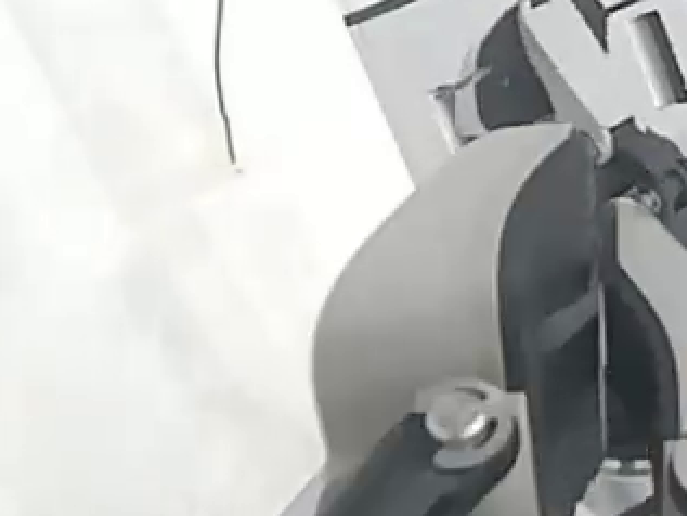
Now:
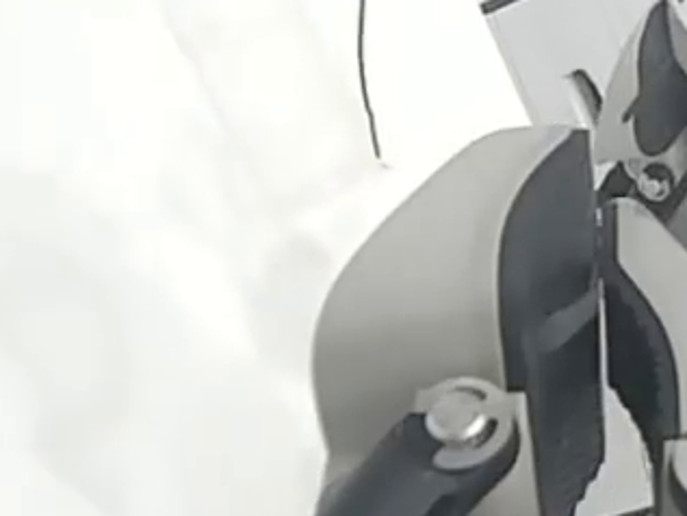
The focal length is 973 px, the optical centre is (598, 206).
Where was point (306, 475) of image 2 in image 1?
[155, 472]
